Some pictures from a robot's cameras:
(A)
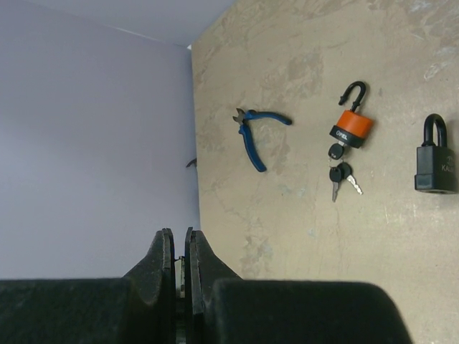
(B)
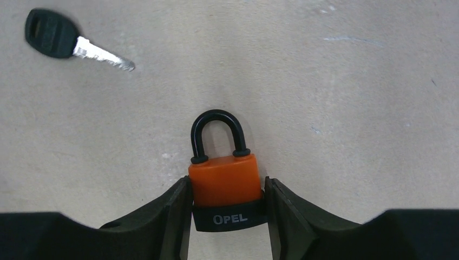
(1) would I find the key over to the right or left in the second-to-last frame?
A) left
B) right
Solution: B
